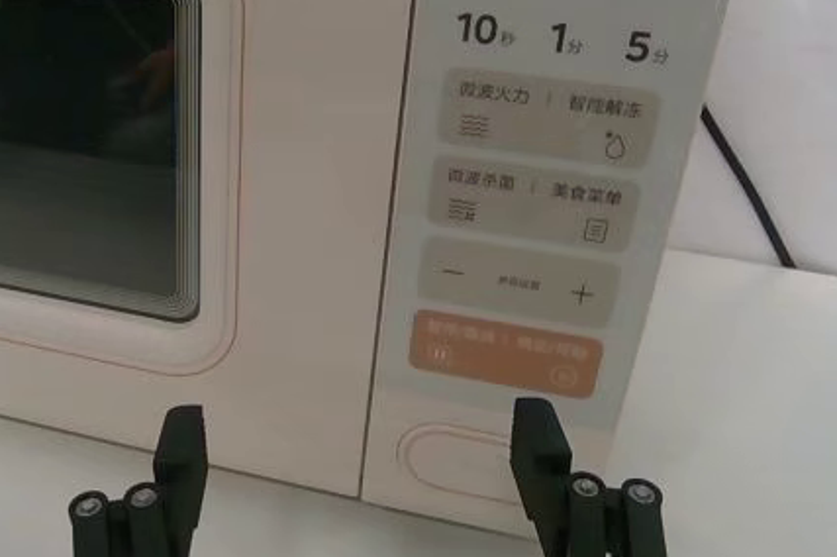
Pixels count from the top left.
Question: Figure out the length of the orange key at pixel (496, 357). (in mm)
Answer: 58 mm.

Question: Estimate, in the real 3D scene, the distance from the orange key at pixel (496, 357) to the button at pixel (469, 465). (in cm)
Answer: 4.6 cm.

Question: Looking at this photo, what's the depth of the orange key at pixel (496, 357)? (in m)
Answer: 0.247 m.

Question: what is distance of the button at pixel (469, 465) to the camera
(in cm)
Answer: 26.5 cm.

